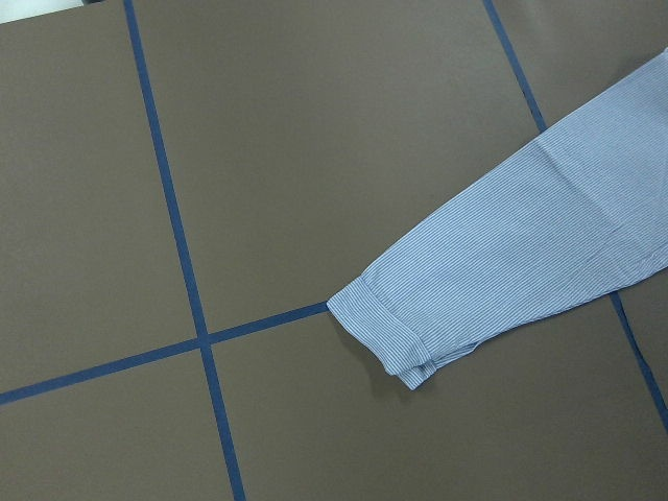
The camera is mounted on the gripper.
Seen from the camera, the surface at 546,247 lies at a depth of 49.4 cm.
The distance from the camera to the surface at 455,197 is 50.2 cm.
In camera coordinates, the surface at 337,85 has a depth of 52.9 cm.
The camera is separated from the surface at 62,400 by 43.9 cm.
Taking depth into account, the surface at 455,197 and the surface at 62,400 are 42.3 cm apart.
